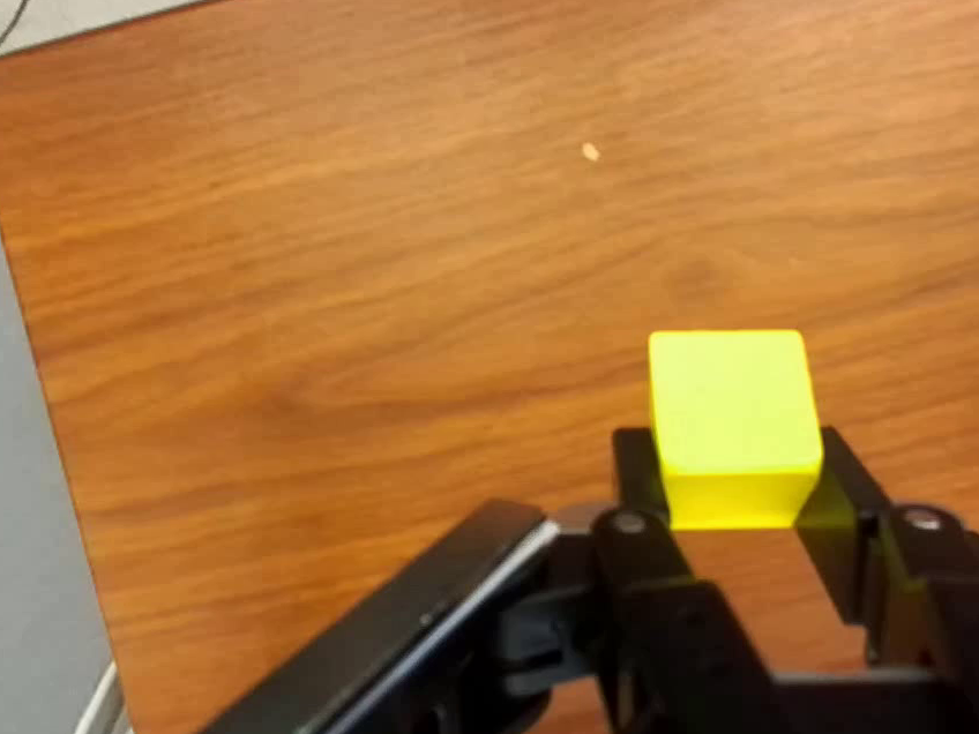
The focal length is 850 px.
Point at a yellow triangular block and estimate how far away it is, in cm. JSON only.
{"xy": [734, 399], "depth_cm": 15.8}
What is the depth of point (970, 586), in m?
0.103
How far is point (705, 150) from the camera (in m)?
0.265
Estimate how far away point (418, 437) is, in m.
0.276
